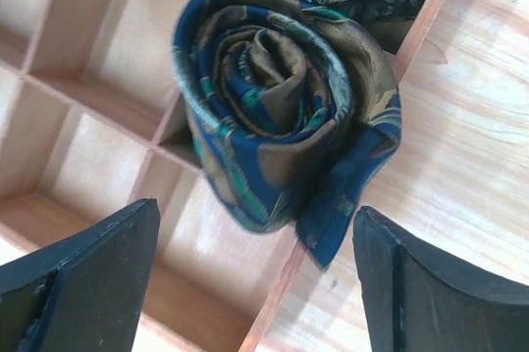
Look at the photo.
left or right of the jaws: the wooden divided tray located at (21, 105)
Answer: left
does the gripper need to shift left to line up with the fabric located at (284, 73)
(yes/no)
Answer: no
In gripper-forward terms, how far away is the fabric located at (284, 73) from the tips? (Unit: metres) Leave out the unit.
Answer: 0.049
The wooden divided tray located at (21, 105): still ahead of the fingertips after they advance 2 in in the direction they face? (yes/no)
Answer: yes
